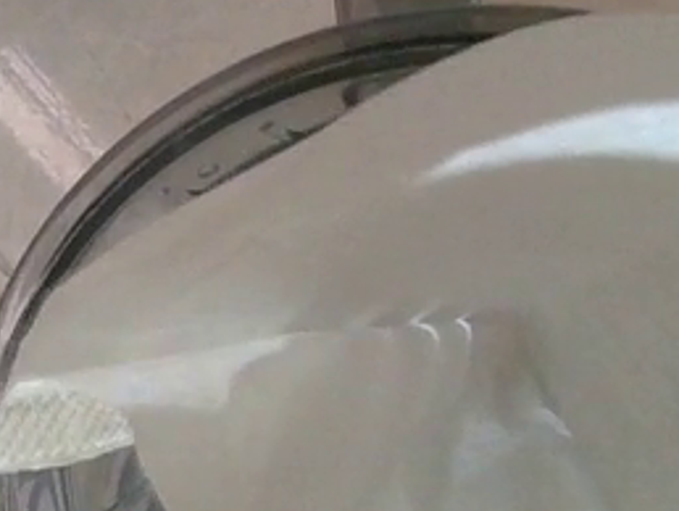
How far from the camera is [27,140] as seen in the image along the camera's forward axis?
270 mm

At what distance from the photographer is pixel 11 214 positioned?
0.275 m

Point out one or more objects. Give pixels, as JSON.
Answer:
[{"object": "dripper", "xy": [88, 335]}, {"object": "coffee filter", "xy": [635, 330]}]

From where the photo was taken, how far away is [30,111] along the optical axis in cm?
26.8

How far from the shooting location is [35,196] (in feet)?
0.896

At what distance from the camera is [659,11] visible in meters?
0.244

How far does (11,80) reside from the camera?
0.267 m
